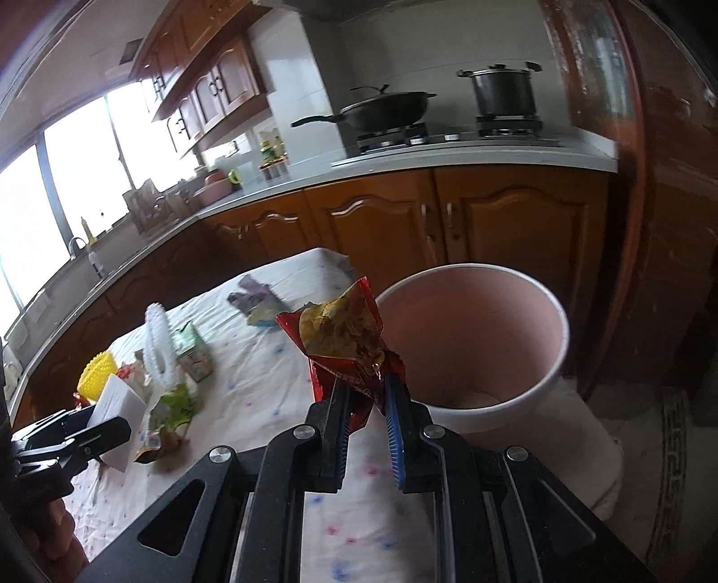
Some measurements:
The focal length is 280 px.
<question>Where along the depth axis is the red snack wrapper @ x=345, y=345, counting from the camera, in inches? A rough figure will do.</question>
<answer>approximately 4 inches</answer>
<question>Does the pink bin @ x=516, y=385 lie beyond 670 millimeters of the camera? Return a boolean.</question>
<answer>false</answer>
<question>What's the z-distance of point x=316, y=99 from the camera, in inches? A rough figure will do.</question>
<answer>approximately 35 inches</answer>
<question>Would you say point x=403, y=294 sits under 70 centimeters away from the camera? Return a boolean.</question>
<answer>true</answer>
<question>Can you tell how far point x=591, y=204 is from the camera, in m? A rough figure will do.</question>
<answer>approximately 0.44 meters</answer>
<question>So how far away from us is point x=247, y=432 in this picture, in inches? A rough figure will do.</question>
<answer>approximately 9 inches</answer>
